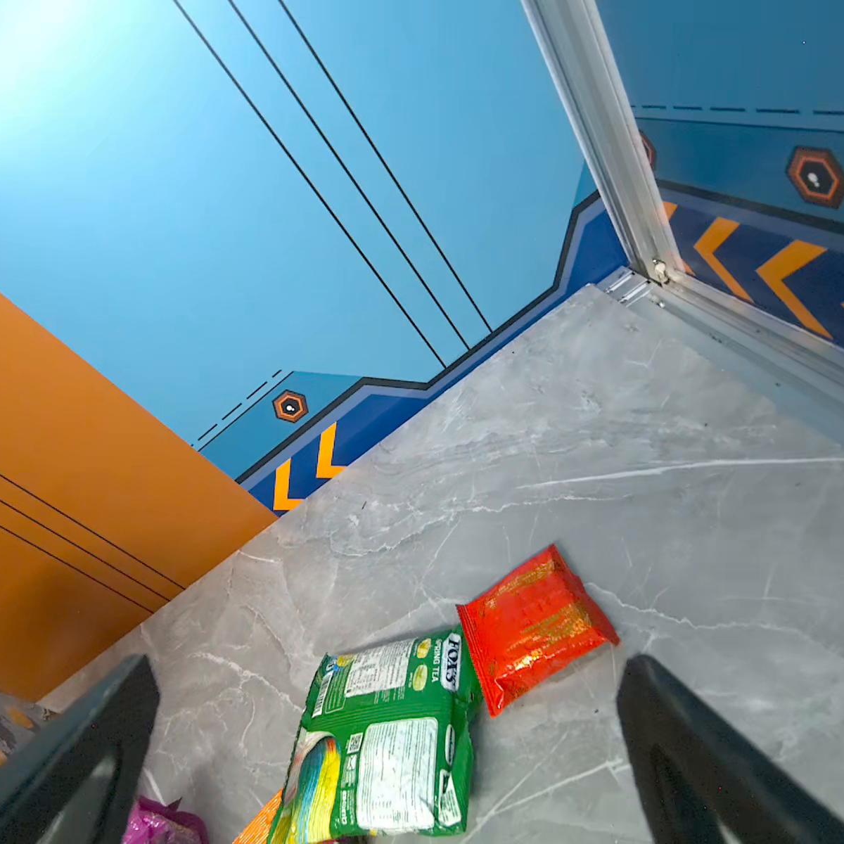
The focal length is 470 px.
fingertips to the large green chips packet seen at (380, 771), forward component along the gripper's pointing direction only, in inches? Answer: 4.9 inches ahead.
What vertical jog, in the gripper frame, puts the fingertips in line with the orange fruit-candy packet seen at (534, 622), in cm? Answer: It's 18.8 centimeters down.
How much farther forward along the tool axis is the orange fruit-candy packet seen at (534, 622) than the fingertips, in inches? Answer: The orange fruit-candy packet seen at (534, 622): 7.0 inches.
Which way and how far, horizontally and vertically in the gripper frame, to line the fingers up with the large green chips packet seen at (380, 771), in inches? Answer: Shift 0.2 inches to the left and 10.3 inches down.
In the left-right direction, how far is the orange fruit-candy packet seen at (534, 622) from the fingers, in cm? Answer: It's 10.4 centimeters to the right.
